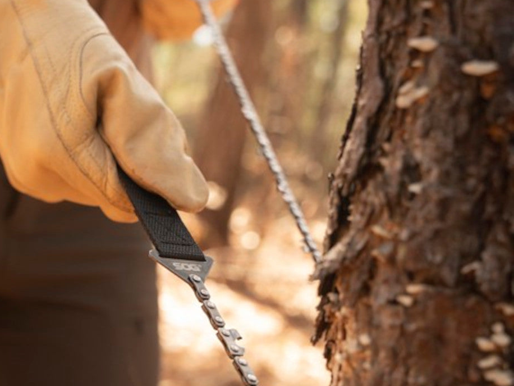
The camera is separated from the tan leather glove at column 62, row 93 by 34in.
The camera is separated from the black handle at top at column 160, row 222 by 32in.
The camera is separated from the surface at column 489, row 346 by 29in.
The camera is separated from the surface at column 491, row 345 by 29in.
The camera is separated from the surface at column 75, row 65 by 34in.
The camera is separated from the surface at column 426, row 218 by 29in.
